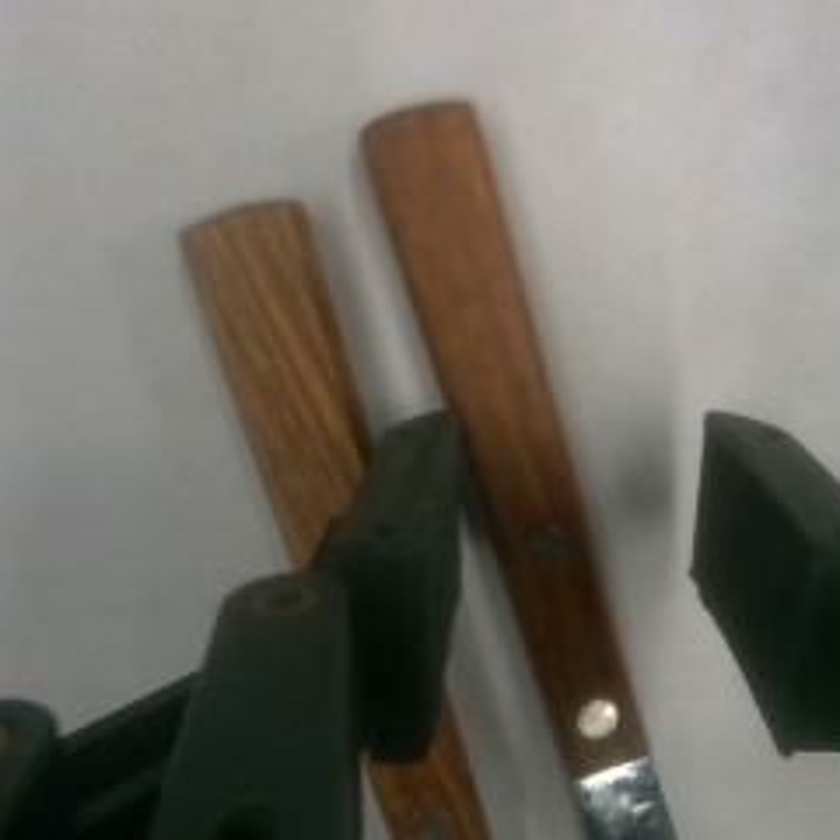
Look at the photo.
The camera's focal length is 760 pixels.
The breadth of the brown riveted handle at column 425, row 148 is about 13 millimetres.
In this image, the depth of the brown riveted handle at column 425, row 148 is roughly 103 millimetres.
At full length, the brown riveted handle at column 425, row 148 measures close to 100 millimetres.
